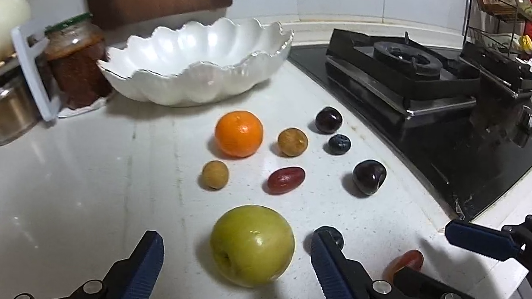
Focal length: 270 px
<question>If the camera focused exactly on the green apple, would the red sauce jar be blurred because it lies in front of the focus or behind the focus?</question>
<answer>behind the focus</answer>
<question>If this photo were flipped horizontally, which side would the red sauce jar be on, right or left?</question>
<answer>right</answer>
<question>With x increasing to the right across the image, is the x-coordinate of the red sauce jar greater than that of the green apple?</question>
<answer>no</answer>
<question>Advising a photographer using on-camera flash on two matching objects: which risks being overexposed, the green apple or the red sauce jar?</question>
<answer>the green apple</answer>
